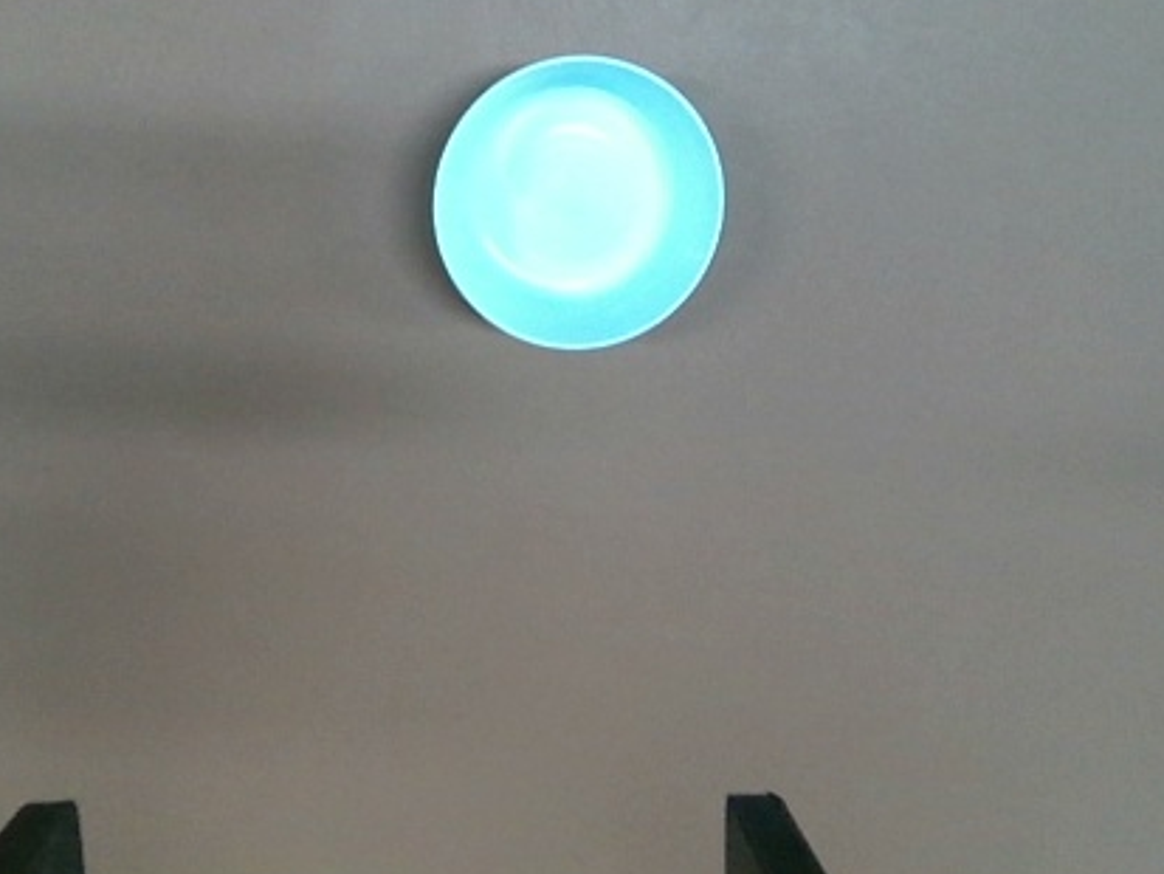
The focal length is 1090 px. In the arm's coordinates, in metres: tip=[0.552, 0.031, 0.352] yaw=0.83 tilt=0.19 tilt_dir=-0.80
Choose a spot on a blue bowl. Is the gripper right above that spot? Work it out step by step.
Blue bowl: pixel (579, 173)
Spot straight below the gripper: (454, 314)
Gap right in the image ≈ 0.055 m
Gap up in the image ≈ 0.064 m
Image right, in the arm's axes = (cos(yaw), sin(yaw)) = (cos(0.83), sin(0.83)) = (0.675, 0.738)
Image up, in the arm's axes = (-sin(yaw), cos(yaw)) = (-0.738, 0.675)
Move = gap right · image right + gap up · image up = 0.055 · (0.675, 0.738) + 0.064 · (-0.738, 0.675) = (-0.010, 0.084) m
Target = tip + move = (0.552, 0.031) + (-0.010, 0.084) = (0.542, 0.115) m
Distance to move = √((-0.010)² + 0.084²) = 0.085 m
Lined up (within 0.02 m)? 0.085 ≥ 0.02, so no
